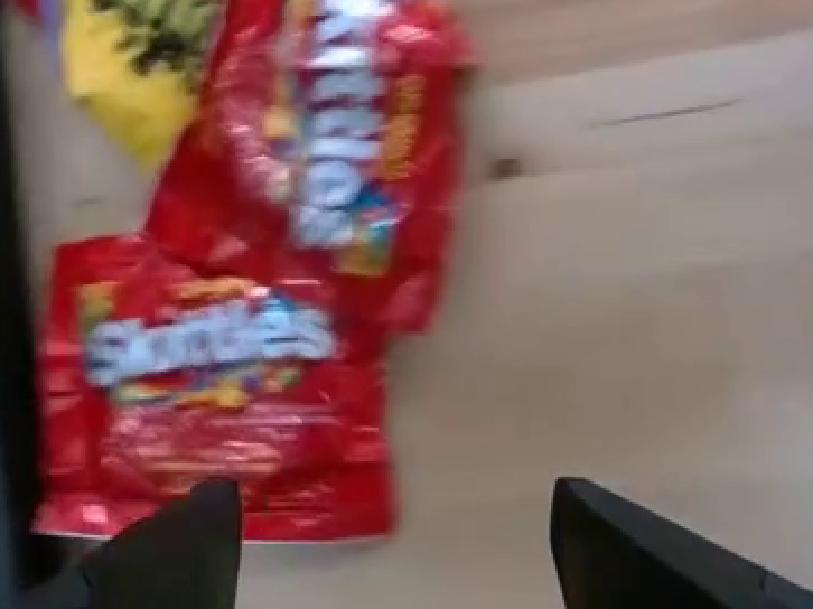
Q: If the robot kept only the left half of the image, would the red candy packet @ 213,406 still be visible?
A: yes
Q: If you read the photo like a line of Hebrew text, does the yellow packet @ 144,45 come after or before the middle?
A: after
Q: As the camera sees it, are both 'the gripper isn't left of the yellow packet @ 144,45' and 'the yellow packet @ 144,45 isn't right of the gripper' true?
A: yes
